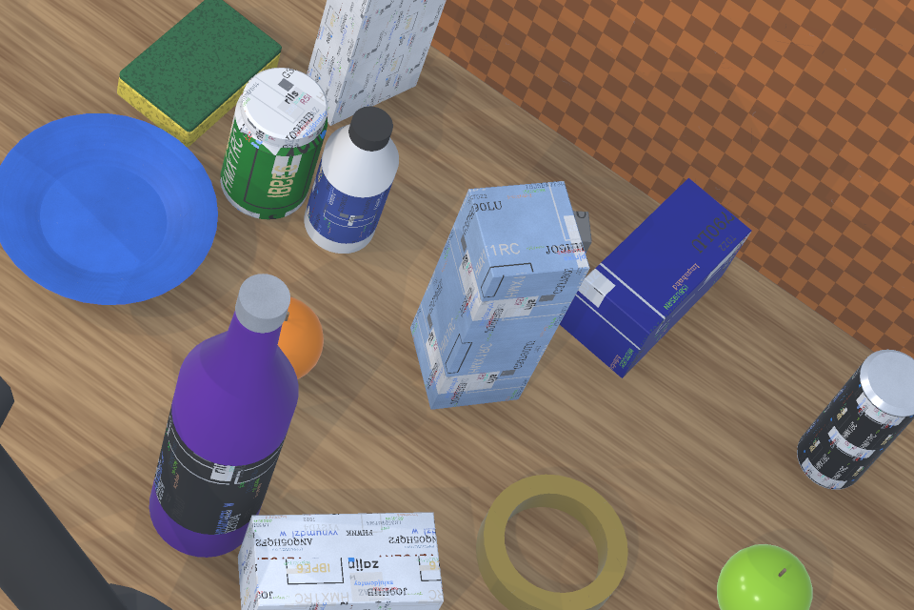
[INFO] the box at (341, 562) depth from viewpoint (m): 1.39
[INFO] proximity winner pixel (367, 203) vs pixel (447, 32): pixel (367, 203)
[INFO] straight-line distance pixel (32, 152) to the plate at (106, 209) (m): 0.07
